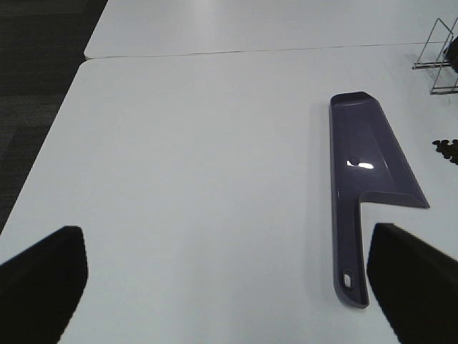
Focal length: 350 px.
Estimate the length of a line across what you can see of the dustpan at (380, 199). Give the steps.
True span ≈ 11.4 cm
Edge pixels: (331, 201), (426, 198)
Span in the image = sqrt((426 - 331)^2 + (201 - 198)^2) = 95 px
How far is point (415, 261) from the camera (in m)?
0.096
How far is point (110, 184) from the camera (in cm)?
46.3
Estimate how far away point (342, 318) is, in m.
0.347
